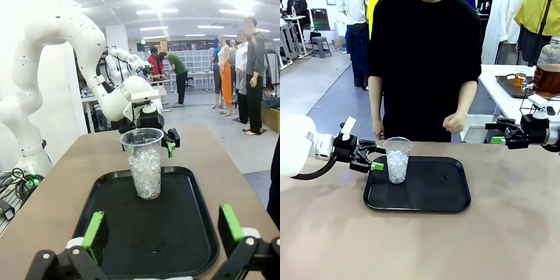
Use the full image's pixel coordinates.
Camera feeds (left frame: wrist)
Looking at this photo, what's the depth of pixel (253, 74), in m? Answer in a sentence.
=> Pixel (253, 74) appears at a camera distance of 2.74 m.
how far away is the cup at (145, 160) from the camera in this shot
Give it in m. Answer in a sentence.
=> The cup at (145, 160) sits 0.42 m from the camera.
Answer this for the image: the tray at (193, 234) closer to the camera than pixel (264, 12)? Return a boolean.
=> true
